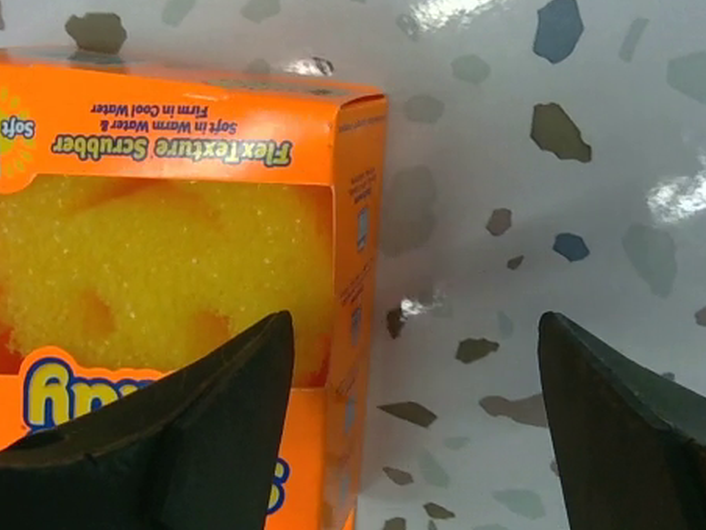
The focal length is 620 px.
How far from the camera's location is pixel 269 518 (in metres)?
0.17

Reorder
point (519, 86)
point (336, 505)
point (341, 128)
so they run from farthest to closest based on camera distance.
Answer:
point (336, 505)
point (519, 86)
point (341, 128)

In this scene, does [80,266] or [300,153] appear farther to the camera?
[80,266]

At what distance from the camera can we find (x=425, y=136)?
0.17 metres

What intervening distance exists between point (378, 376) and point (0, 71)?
12.7 cm

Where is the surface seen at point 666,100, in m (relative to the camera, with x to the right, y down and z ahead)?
(0.078, -0.041, 0.145)

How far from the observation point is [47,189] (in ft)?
0.51

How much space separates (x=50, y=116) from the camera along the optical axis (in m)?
0.15

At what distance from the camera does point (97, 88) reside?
0.14 m

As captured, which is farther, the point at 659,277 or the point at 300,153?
the point at 659,277

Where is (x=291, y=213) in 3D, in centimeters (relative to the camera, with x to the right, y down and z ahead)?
(-1.4, -1.2, 14.1)

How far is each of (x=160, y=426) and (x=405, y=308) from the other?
4.29 inches

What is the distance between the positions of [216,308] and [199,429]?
68 mm

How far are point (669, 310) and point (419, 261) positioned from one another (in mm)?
71

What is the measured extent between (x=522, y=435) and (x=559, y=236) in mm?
64

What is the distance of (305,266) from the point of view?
0.474 feet

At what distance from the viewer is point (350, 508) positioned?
0.644 feet

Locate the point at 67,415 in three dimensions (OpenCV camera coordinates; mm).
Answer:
(-77, 41, 176)

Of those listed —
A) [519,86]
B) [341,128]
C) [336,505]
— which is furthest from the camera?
[336,505]

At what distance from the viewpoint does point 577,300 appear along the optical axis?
0.17 meters

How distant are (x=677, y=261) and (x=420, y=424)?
0.09 meters

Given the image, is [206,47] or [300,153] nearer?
[300,153]

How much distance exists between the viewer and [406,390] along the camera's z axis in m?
0.19
